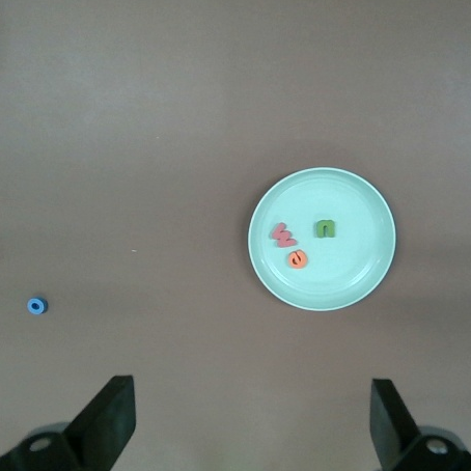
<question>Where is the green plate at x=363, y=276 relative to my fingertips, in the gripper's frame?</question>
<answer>right by 12.8 centimeters; down by 3.6 centimeters; forward by 39.8 centimeters</answer>
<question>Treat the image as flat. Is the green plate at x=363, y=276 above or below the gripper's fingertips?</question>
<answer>above</answer>
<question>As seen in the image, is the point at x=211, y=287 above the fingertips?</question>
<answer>yes</answer>
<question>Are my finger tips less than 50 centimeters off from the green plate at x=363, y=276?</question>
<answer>yes</answer>
